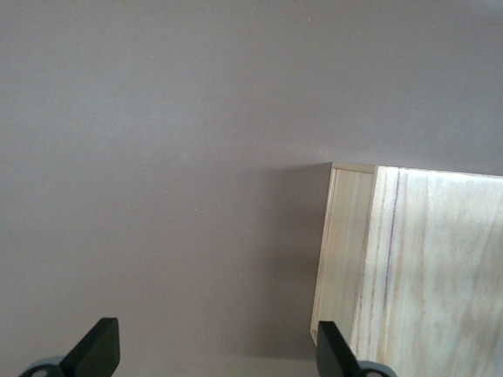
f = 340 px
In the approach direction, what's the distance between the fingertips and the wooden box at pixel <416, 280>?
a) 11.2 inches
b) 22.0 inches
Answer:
a
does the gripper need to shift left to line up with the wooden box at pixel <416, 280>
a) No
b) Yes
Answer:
a
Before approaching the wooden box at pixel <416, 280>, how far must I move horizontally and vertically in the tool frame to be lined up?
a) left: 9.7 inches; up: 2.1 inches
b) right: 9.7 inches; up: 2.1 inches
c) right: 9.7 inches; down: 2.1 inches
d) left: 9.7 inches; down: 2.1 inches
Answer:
c
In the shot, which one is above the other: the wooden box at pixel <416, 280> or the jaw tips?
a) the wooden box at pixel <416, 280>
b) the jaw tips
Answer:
a
